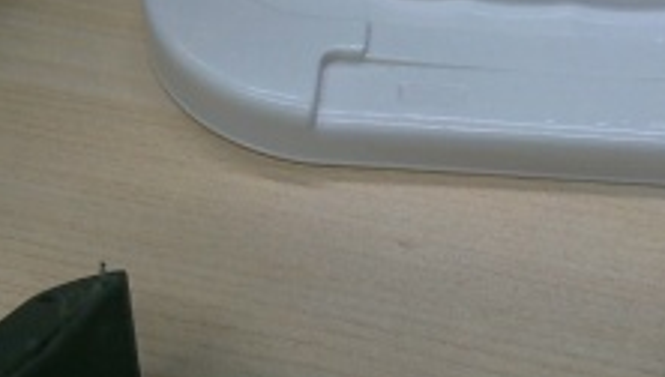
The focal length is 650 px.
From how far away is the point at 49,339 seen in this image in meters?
0.065

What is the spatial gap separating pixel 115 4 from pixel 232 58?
1.72 inches

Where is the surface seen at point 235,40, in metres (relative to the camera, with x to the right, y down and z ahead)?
(-0.017, -0.025, 0.118)

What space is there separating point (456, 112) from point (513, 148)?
0.037 ft

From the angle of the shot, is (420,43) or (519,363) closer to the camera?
(519,363)

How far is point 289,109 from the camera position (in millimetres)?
111

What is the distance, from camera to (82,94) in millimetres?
132

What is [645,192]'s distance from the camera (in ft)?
0.365

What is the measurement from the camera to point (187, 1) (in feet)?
0.407

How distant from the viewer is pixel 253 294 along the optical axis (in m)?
0.106

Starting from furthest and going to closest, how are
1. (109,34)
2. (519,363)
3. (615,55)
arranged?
(109,34), (615,55), (519,363)

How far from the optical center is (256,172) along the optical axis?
11.9cm

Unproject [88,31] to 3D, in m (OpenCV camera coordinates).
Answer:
(-0.049, -0.032, 0.141)

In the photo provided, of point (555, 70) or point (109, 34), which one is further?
point (109, 34)

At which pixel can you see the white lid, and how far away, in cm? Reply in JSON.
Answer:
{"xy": [591, 31], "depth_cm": 12.4}

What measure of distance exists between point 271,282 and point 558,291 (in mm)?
47

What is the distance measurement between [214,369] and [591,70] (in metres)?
0.082

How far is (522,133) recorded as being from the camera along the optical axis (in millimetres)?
108
